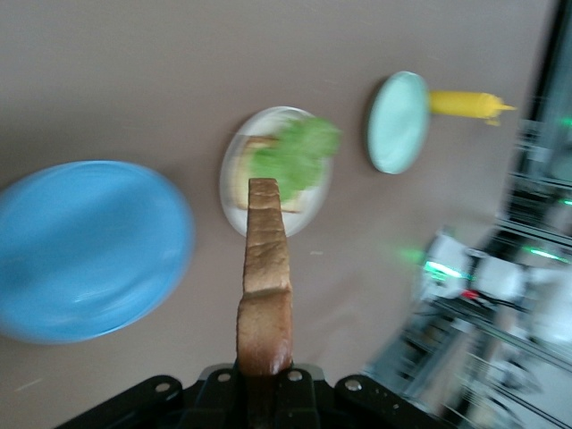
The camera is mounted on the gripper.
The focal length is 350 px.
Please work out how wide the slice is. I need it in mm. Format: JSON
Answer:
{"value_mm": 19}
What's the depth to the slice? I need it in mm. Format: JSON
Answer:
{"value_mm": 143}
